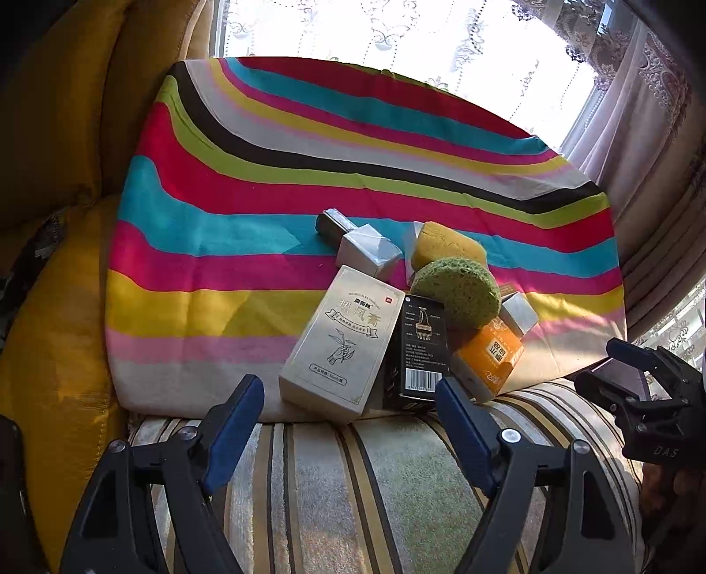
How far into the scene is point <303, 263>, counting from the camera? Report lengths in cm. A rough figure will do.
About 25 cm.

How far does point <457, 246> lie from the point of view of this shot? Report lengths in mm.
Somewhere near 218 mm.

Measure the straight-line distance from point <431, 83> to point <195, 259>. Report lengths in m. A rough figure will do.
approx 0.64 m

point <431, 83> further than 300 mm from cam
Yes

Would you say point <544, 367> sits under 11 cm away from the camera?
No

